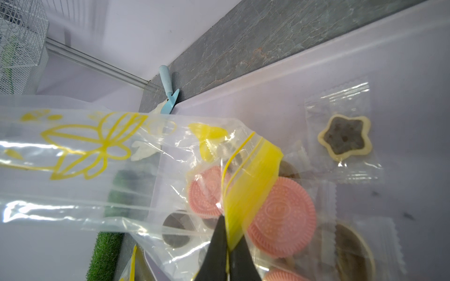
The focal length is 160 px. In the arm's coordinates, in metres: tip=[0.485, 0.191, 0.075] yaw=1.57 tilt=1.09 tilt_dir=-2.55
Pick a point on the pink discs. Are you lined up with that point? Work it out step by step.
Pink discs: pixel (282, 216)
Where the gripper would land if lowered straight down: (276, 219)
Offset right in the image ≈ 0.023 m
Offset up in the image ≈ 0.006 m
Image right, in the arm's axes = (cos(yaw), sin(yaw)) = (cos(1.57), sin(1.57)) = (0.001, 1.000)
Image up, in the arm's axes = (-sin(yaw), cos(yaw)) = (-1.000, 0.001)
Move = offset right · image right + offset up · image up = 0.023 · (0.001, 1.000) + 0.006 · (-1.000, 0.001) = (-0.006, 0.023) m
Goal = tip + move = (0.485, 0.191) + (-0.006, 0.023) = (0.479, 0.214) m
Distance to move = √((-0.006)² + 0.023²) = 0.024 m
Lined up (within 0.02 m)? 0.024 ≥ 0.02, so no
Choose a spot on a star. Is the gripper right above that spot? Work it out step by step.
Star: pixel (344, 138)
Where the gripper would land if lowered straight down: (276, 219)
Offset right in the image ≈ 0.059 m
Offset up in the image ≈ 0.051 m
Image right, in the arm's axes = (cos(yaw), sin(yaw)) = (cos(1.57), sin(1.57)) = (0.001, 1.000)
Image up, in the arm's axes = (-sin(yaw), cos(yaw)) = (-1.000, 0.001)
Move = offset right · image right + offset up · image up = 0.059 · (0.001, 1.000) + 0.051 · (-1.000, 0.001) = (-0.051, 0.059) m
Goal = tip + move = (0.485, 0.191) + (-0.051, 0.059) = (0.434, 0.250) m
Distance to move = √((-0.051)² + 0.059²) = 0.078 m
Lined up (within 0.02 m)? 0.078 ≥ 0.02, so no
